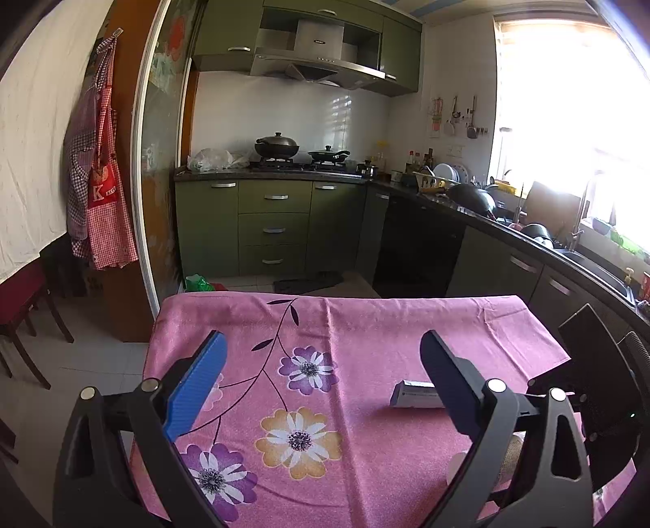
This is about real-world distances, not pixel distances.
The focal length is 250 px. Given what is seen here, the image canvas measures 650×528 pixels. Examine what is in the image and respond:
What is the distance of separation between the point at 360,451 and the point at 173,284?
1463mm

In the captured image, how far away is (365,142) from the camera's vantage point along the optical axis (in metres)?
2.028

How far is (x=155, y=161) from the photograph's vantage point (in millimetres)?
930

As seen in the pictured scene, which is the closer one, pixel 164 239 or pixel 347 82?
pixel 164 239

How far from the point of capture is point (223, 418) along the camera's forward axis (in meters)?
0.181

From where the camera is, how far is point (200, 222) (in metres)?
1.394

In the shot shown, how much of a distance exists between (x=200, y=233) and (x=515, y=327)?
5.188ft

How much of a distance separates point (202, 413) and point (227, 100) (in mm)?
2037

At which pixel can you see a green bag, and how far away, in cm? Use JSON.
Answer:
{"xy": [199, 283], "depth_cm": 113.5}

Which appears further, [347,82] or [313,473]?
[347,82]

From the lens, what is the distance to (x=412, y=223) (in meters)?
1.260

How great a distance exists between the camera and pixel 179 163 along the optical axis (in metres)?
1.368

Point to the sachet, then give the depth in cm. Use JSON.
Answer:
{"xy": [412, 394], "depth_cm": 20.1}

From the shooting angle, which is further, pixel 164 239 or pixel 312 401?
pixel 164 239

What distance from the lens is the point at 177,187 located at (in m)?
1.247

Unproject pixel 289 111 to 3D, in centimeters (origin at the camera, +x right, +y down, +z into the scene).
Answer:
(-26.0, -123.2, 171.3)

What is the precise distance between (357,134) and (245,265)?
1.457m

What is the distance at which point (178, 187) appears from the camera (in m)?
1.252

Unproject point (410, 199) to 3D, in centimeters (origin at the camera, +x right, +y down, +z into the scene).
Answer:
(47.4, -35.8, 125.5)
